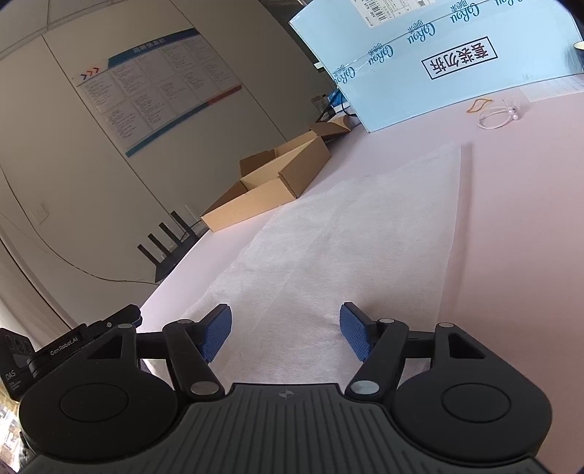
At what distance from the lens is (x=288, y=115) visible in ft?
7.671

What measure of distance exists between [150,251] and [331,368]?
1560 millimetres

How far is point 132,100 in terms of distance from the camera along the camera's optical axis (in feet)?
4.758

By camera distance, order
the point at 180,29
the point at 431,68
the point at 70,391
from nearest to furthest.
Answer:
the point at 70,391, the point at 431,68, the point at 180,29

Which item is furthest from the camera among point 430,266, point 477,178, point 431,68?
point 431,68

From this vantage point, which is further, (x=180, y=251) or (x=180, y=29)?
(x=180, y=29)

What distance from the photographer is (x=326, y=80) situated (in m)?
2.829

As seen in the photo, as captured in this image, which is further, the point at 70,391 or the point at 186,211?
the point at 186,211

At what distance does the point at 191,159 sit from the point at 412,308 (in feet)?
6.002

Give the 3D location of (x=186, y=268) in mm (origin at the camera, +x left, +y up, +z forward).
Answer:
(195, -49, 528)

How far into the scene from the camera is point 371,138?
458mm

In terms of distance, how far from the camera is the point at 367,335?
0.096m

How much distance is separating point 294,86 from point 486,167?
274.9 centimetres

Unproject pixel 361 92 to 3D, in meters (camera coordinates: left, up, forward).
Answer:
(-0.145, 0.284, 0.438)

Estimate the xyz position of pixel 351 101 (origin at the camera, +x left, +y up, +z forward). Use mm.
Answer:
(-132, 276, 465)

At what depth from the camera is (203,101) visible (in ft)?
5.888

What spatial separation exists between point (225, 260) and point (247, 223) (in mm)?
115

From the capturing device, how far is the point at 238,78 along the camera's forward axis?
2.009 meters

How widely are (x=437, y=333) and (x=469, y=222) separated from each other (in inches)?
4.54

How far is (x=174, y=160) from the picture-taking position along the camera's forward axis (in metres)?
1.635

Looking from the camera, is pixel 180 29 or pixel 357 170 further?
pixel 180 29

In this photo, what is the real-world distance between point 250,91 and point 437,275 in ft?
7.814

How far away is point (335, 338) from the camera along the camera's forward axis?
15.8cm
